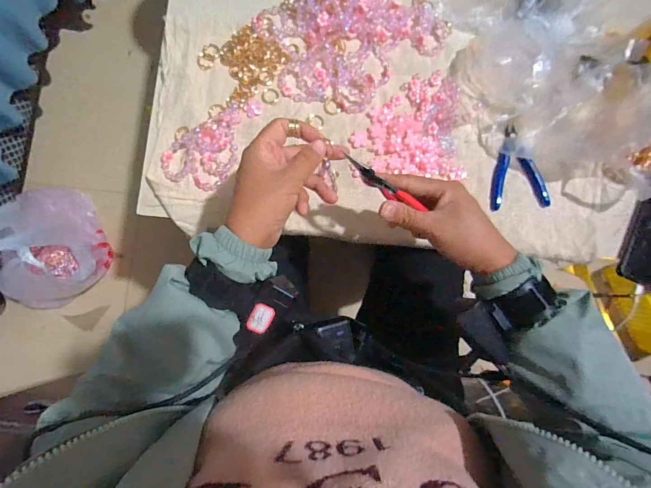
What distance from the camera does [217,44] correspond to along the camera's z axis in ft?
1.57

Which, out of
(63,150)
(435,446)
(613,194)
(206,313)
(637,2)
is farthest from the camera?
(63,150)

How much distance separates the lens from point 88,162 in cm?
98.5

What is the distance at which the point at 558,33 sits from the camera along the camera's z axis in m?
0.47

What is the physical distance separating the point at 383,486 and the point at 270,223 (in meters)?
0.21

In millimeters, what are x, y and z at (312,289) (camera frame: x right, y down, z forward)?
(-23, 79, 623)

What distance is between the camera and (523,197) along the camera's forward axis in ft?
1.60

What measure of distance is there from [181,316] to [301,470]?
0.481 feet

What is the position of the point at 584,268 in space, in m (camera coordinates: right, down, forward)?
(0.745, 0.069, 1.018)

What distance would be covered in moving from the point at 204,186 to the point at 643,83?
1.797 feet

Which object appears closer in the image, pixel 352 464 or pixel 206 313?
pixel 352 464

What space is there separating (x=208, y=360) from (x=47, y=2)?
3.329 ft

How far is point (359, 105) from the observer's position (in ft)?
1.59

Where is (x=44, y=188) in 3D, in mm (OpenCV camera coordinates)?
(-737, -147, 924)

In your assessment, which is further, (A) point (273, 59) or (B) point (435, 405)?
(A) point (273, 59)

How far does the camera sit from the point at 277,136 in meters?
0.34

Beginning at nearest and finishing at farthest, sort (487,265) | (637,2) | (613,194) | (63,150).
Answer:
1. (487,265)
2. (637,2)
3. (613,194)
4. (63,150)

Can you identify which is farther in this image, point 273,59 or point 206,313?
point 273,59

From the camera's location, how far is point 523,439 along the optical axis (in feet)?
0.79

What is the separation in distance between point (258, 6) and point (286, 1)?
0.131 ft

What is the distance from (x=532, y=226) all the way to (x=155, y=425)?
19.38 inches

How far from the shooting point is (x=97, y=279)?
0.92 metres

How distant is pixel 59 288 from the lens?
807 millimetres
